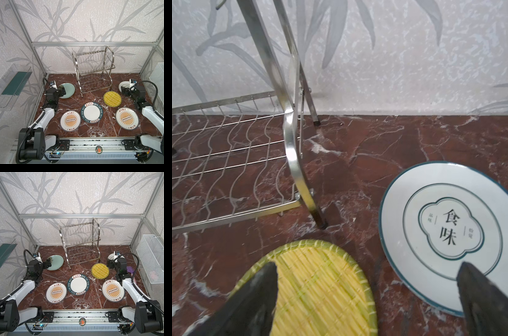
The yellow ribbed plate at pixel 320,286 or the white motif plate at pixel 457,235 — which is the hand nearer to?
yellow ribbed plate
